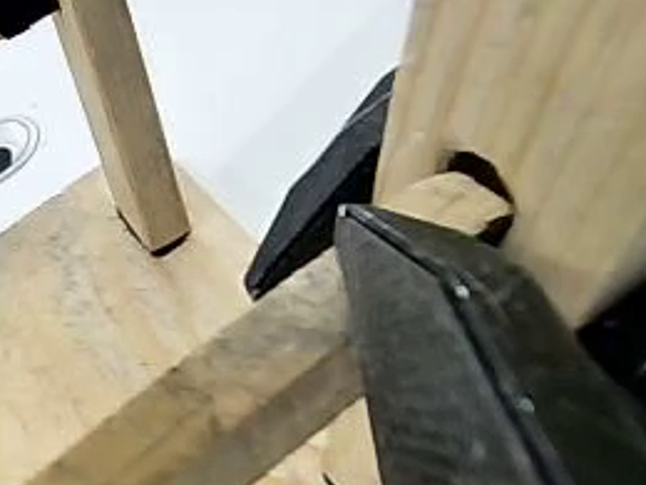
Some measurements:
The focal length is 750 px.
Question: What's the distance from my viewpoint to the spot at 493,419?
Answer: That's 6.3 centimeters.

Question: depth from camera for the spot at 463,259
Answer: The spot at 463,259 sits about 7.6 centimeters away.

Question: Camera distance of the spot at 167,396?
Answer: It's roughly 9.9 centimeters from the lens.

